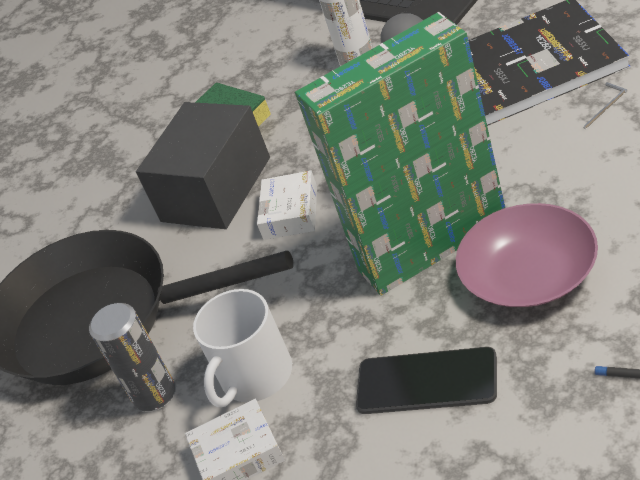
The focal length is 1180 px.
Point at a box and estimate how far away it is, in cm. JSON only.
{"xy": [287, 205], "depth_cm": 148.5}
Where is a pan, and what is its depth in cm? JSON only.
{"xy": [83, 285], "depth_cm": 152.1}
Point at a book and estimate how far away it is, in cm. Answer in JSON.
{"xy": [542, 59], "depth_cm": 157.4}
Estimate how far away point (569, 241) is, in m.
1.34
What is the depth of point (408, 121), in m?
1.25
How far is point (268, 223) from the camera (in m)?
1.47
